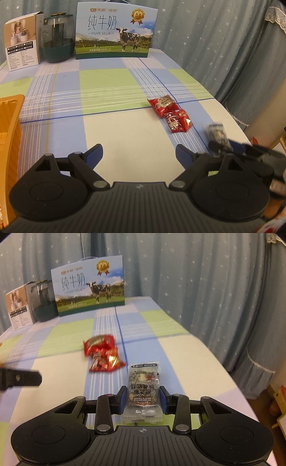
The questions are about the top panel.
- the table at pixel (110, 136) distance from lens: 22 centimeters
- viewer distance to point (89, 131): 22 centimeters
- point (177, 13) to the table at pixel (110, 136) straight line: 72 centimeters
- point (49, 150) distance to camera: 17 centimeters
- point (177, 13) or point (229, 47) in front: point (177, 13)
